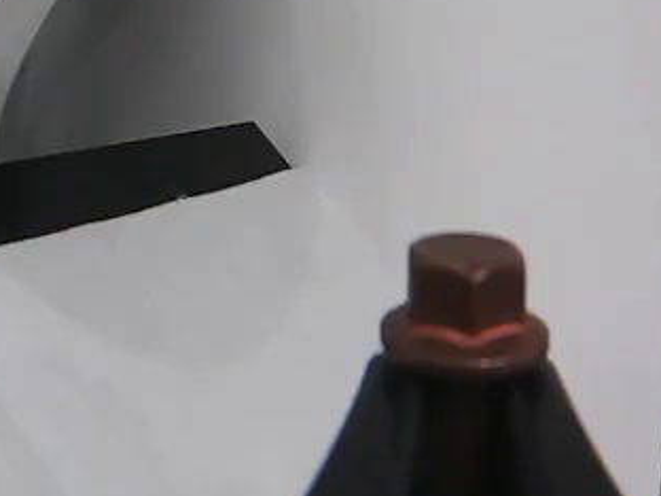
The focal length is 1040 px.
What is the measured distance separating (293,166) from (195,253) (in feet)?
0.255

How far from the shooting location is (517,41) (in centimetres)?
54.6

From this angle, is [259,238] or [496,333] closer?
[496,333]

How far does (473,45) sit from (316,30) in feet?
0.342

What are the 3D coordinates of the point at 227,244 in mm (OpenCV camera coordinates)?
(-59, -2, 621)

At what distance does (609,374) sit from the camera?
0.555m

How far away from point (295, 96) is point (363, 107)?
0.048 metres

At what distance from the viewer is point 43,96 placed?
2.410 feet

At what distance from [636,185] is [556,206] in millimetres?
46

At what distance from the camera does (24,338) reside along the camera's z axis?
1.687 ft

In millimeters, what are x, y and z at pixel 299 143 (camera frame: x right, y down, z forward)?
(-19, -63, 632)

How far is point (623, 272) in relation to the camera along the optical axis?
539 mm

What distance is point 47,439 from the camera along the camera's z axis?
1.584 feet

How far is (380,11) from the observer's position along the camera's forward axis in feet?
1.933

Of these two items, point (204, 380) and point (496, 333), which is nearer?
point (496, 333)

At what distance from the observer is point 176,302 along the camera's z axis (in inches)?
22.87

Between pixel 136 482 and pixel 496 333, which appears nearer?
pixel 496 333
